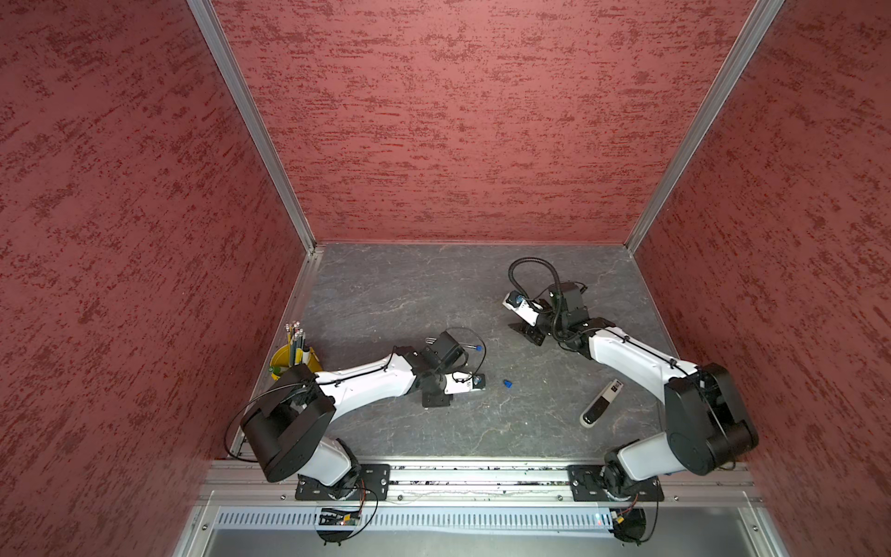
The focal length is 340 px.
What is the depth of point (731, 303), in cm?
81.5
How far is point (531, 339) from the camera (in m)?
0.802
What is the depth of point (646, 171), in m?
1.036
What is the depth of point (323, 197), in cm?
110.6
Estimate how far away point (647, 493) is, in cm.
74.1
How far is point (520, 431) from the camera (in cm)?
82.9
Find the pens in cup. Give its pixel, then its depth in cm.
(296, 335), 80.2 cm
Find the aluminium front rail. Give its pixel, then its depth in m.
(408, 482), 0.770 m
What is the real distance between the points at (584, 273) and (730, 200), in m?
0.442
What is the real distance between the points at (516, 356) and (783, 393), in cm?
56.9
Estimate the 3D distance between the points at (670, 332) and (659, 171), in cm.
50.4
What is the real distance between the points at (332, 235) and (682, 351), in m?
1.219
